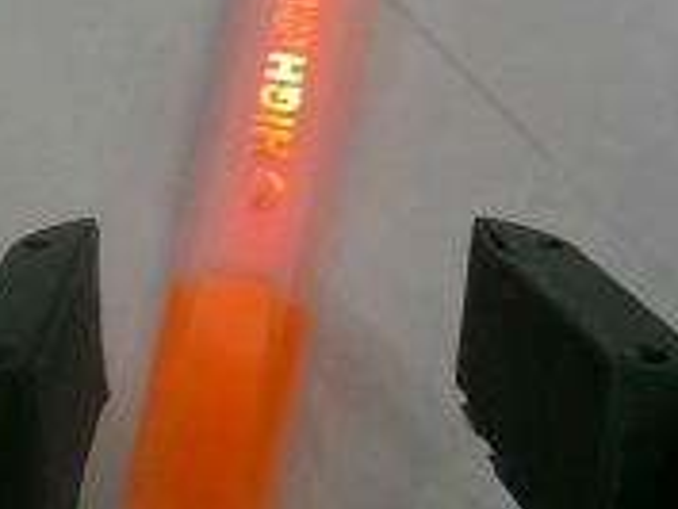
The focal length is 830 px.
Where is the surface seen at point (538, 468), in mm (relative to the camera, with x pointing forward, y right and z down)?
(90, 20, 22)

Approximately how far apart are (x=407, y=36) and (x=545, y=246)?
0.074 m

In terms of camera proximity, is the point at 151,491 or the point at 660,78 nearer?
the point at 151,491

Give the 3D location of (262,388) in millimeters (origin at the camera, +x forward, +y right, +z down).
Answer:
(135, -13, 22)

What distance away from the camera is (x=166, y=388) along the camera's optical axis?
13.4 cm

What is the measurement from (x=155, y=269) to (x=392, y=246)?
4.3cm

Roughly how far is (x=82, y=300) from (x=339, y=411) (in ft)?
0.227

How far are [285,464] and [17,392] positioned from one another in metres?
0.082

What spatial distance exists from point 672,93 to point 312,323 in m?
0.078

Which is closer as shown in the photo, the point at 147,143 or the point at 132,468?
the point at 132,468

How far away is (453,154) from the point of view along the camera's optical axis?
0.158 metres

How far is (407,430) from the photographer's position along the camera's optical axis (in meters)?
0.148

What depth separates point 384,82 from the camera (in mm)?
159

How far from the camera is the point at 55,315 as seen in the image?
0.260 feet

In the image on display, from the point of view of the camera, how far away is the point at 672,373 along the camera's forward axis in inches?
2.99

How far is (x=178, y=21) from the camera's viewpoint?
6.27 inches

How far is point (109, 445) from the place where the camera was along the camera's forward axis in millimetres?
145

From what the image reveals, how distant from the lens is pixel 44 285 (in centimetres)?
8.4

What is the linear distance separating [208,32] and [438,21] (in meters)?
0.044

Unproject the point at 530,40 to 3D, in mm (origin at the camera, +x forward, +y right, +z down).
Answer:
(162, 35, -40)

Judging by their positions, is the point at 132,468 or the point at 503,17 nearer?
the point at 132,468
